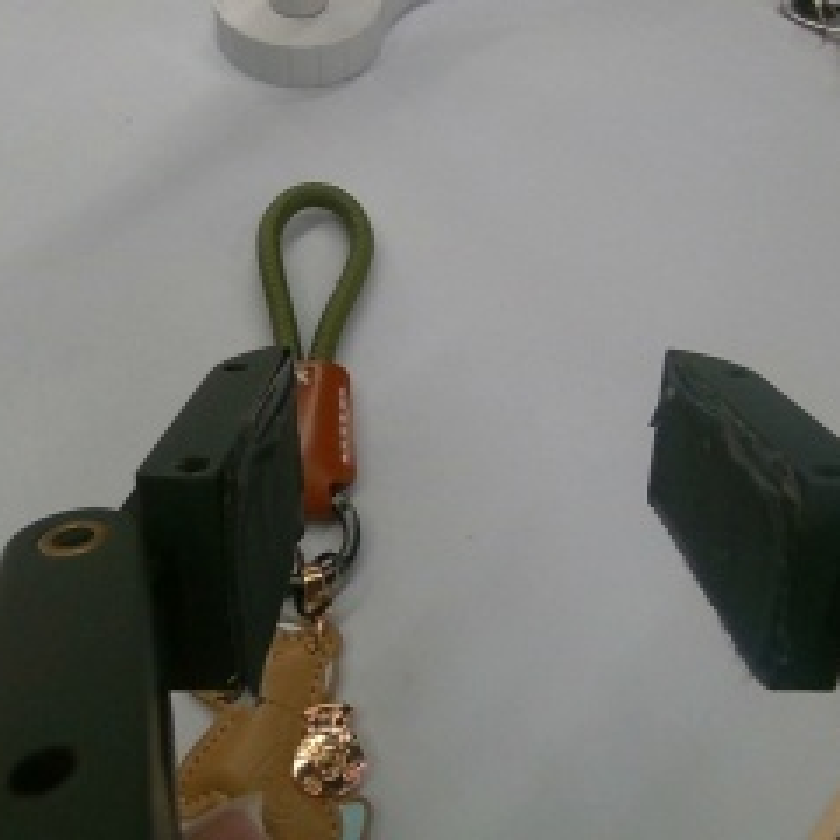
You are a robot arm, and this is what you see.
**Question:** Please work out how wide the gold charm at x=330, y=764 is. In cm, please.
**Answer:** 1.4 cm

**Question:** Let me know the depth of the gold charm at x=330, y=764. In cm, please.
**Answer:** 16.5 cm

